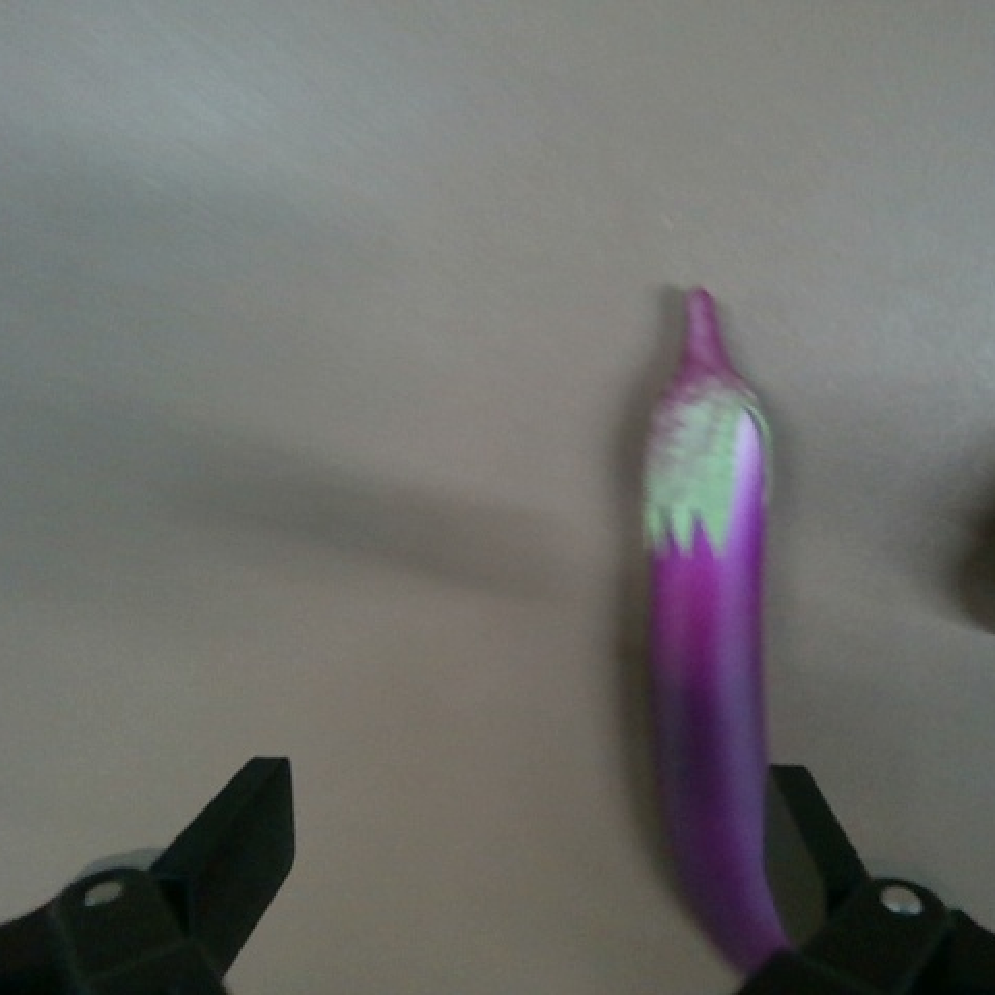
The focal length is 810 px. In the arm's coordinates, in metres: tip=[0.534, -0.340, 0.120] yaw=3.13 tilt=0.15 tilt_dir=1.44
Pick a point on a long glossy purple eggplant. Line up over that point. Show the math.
Long glossy purple eggplant: pixel (707, 685)
Spot straight below the gripper: (556, 609)
Gap right in the image ~ 0.047 m
Gap up in the image ~ -0.012 m
Image right, in the arm's axes = (cos(yaw), sin(yaw)) = (cos(3.13), sin(3.13)) = (-1.000, 0.012)
Image up, in the arm's axes = (-sin(yaw), cos(yaw)) = (-0.012, -1.000)
Move = gap right * image right + gap up * image up = 0.047 * (-1.000, 0.012) + (-0.012) * (-0.012, -1.000) = (-0.047, 0.013) m
Target = tip + move = (0.534, -0.340) + (-0.047, 0.013) = (0.487, -0.327) m
Distance to move = sqrt((-0.047)**2 + 0.013**2) = 0.049 m
Already lined up (within 0.02 m)? 0.049 >= 0.02, so no
